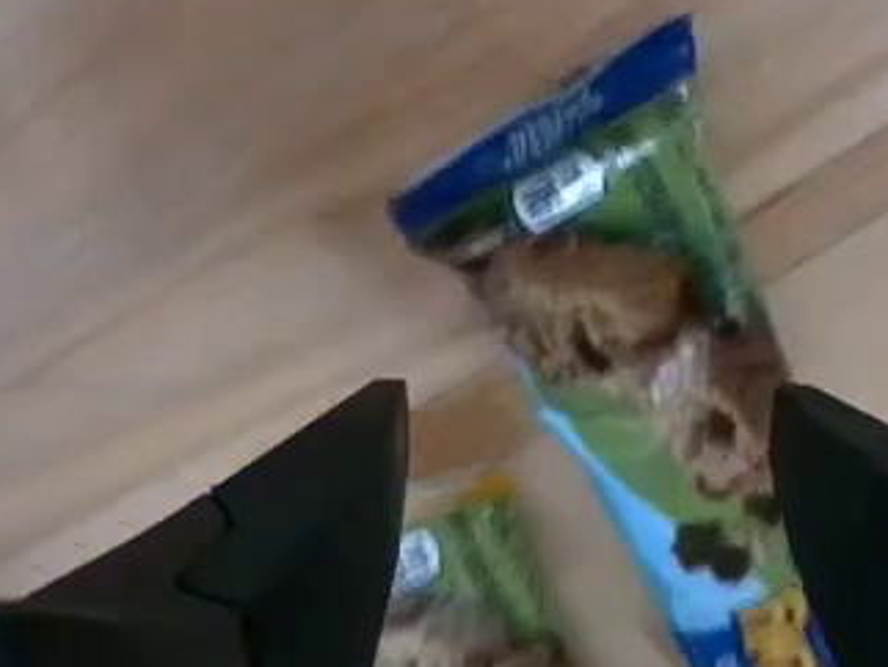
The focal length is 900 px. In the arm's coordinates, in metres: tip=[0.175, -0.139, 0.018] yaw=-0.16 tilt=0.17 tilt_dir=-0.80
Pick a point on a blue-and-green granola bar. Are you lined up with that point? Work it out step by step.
Blue-and-green granola bar: pixel (641, 392)
Going straight down, the gripper lands at: (580, 367)
Gap right in the picture ≈ 0.008 m
Gap up in the picture ≈ -0.005 m
Picture right, in the arm's axes = (cos(yaw), sin(yaw)) = (cos(-0.16), sin(-0.16)) = (0.987, -0.159)
Picture up, in the arm's axes = (-sin(yaw), cos(yaw)) = (0.159, 0.987)
Move = gap right * picture right + gap up * picture up = 0.008 * (0.987, -0.159) + (-0.005) * (0.159, 0.987) = (0.007, -0.006) m
Goal = tip + move = (0.175, -0.139) + (0.007, -0.006) = (0.182, -0.145) m
Distance to move = sqrt(0.007^2 + (-0.006)^2) = 0.009 m
Lined up (within 0.02 m)? 0.009 < 0.02, so yes
